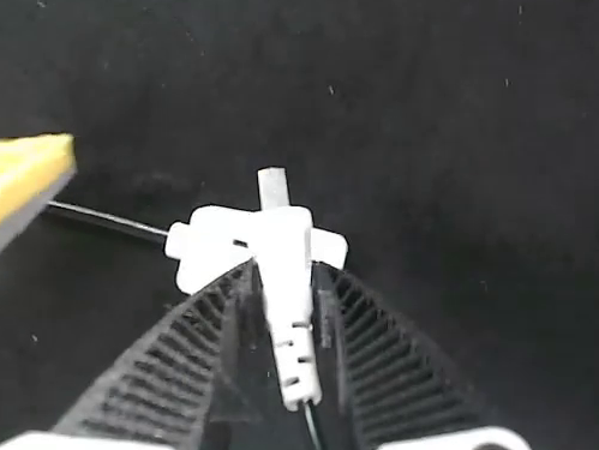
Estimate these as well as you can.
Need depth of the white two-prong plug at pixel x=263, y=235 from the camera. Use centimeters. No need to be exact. 12 cm
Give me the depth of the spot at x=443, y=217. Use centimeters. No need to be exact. 18 cm
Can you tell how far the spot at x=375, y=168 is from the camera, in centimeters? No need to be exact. 18 cm
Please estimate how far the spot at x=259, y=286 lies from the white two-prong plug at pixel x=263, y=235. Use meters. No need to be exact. 0.01 m
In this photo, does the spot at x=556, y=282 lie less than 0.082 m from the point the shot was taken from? nope
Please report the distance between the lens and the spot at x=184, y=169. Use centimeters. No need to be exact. 19 cm
